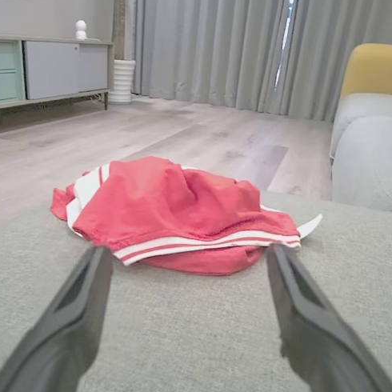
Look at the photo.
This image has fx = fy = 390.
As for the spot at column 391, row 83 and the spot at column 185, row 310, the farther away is the spot at column 391, row 83.
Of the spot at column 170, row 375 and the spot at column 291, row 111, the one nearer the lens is the spot at column 170, row 375.
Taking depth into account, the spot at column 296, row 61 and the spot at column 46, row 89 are 227 centimeters apart.
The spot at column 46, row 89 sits 241 centimeters from the camera.
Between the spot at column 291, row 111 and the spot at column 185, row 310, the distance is 372 centimeters.
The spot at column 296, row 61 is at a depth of 365 centimeters.
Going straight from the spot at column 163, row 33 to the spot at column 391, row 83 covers 220 centimeters.
